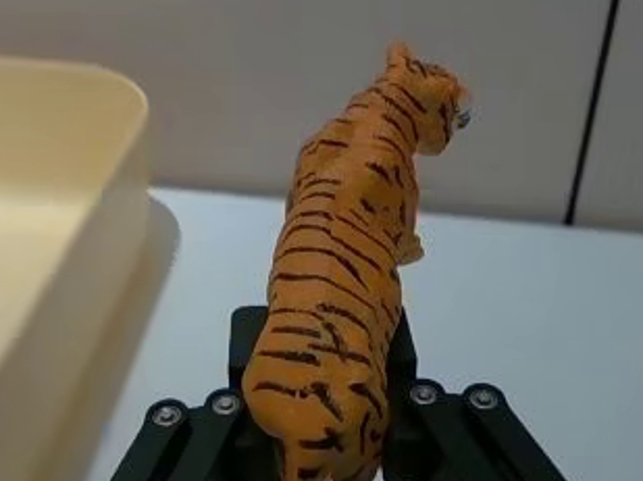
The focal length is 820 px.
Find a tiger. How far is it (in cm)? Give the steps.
Location: (350, 263)
Edge pixels: (272, 254), (400, 284)
Size in the image = √((400 − 272)² + (284 − 254)²) = 131 px
Real size ≈ 2.5 cm
Depth = focal length × real size / size in the image = 820 × 2.5 / 131 = 15.6 cm
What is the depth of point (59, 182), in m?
0.420
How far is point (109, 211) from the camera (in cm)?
31.5
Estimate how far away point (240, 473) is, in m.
0.143
